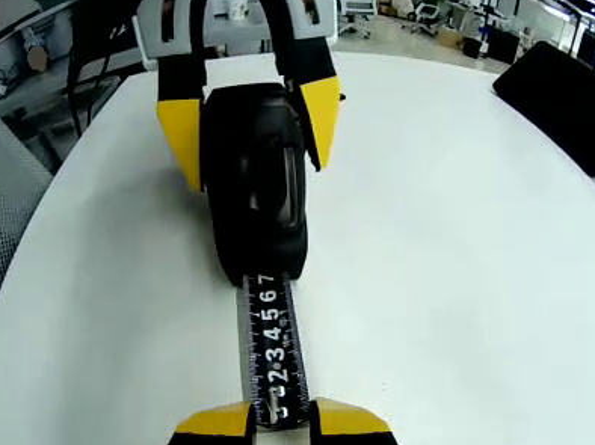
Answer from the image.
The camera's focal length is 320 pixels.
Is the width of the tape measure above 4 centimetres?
no
